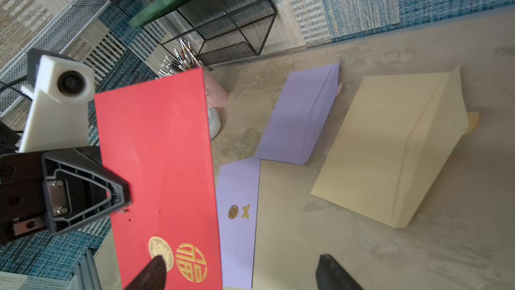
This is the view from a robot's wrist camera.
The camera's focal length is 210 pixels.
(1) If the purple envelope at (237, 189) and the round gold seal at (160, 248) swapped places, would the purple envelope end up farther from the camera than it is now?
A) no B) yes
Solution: A
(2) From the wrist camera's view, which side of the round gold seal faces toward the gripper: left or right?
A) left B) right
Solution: B
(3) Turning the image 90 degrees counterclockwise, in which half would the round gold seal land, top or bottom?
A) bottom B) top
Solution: A
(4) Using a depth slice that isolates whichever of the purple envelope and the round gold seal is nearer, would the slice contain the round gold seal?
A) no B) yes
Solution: B
